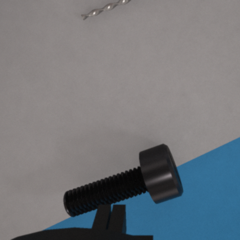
Operator: Pixel (24,78) or pixel (222,33), farther from camera?
Robot: pixel (24,78)
Operator: For this image, determine the depth of the bolt seen at (130,183). I need it in cm.
Robot: 14.4 centimeters
Operator: Range to pixel (197,43)? I need it in cm.
Robot: 14.0 centimeters
Operator: What depth would a depth sensor at the camera report for pixel (169,80)? I need it in cm.
Robot: 14.7 centimeters
Operator: Compute the depth of pixel (175,30) in camera coordinates. I need it in cm.
Robot: 13.9 centimeters
Operator: From where this photo was taken, how far away is pixel (97,28)? I need it in cm.
Robot: 14.4 centimeters
Operator: Where along the depth axis is pixel (45,52), counting from the camera? I need it in cm.
Robot: 15.2 centimeters
